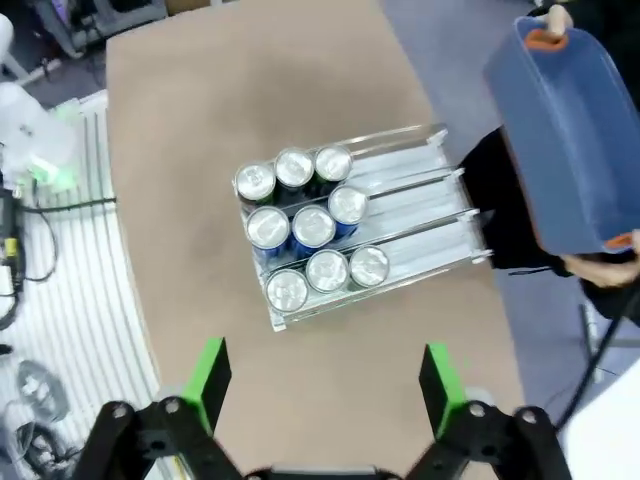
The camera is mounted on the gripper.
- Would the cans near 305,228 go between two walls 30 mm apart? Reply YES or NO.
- NO
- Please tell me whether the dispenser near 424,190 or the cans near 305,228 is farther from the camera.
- the dispenser
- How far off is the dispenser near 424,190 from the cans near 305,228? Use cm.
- 27.7 cm
